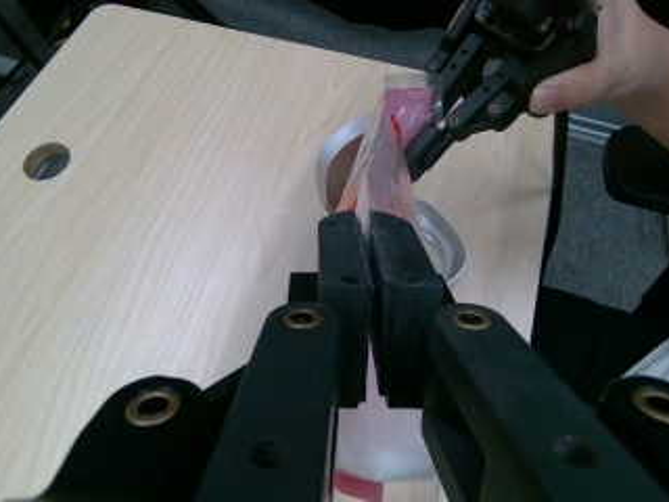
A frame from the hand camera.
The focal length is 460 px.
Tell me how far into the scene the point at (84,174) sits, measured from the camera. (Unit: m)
0.474 metres
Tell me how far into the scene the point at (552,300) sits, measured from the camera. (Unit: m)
0.503 metres
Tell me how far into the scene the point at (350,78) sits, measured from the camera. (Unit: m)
0.529 metres
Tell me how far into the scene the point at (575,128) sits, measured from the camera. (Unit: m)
1.270 metres
